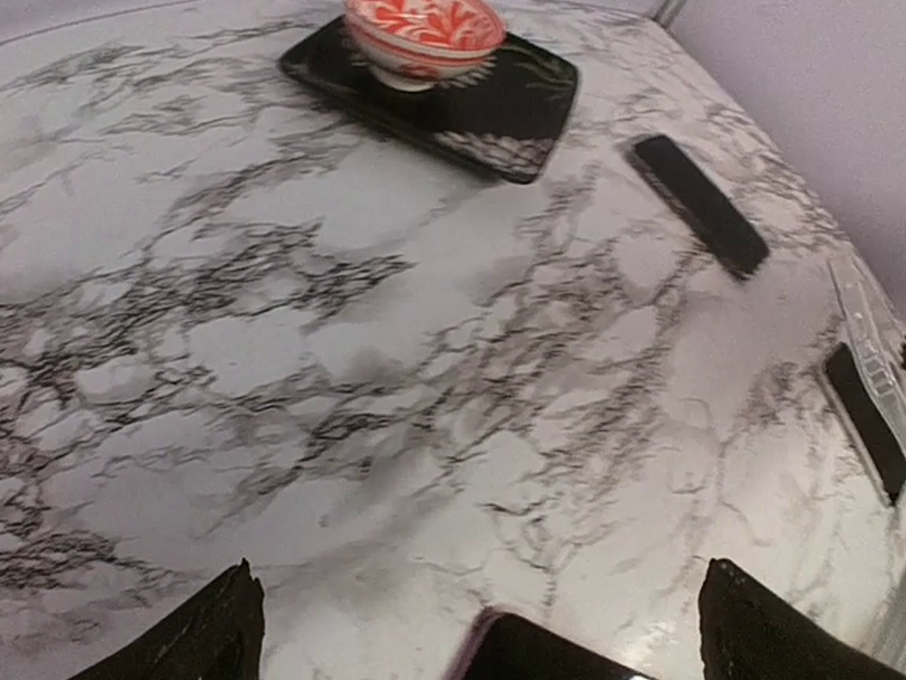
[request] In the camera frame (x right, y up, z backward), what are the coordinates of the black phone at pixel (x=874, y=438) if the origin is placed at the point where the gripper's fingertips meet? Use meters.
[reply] (0.342, -0.041, -0.261)
